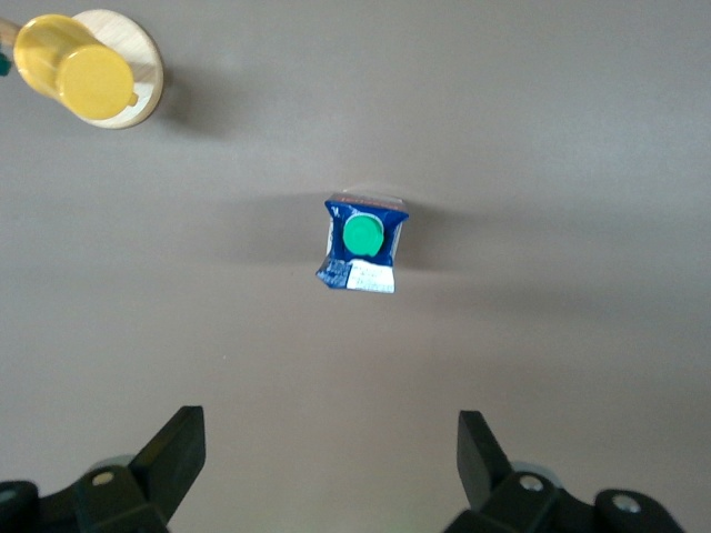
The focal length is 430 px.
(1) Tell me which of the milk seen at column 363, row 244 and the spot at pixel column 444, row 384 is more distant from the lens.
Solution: the spot at pixel column 444, row 384
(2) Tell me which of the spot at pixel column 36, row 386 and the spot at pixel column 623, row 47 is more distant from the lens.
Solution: the spot at pixel column 36, row 386
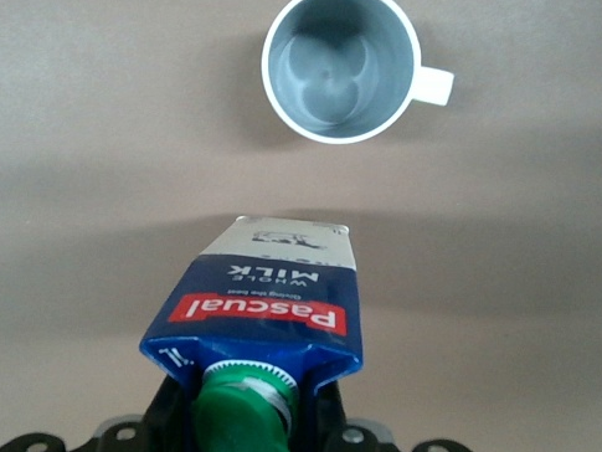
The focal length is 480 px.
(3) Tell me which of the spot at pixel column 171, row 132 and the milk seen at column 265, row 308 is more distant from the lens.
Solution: the spot at pixel column 171, row 132
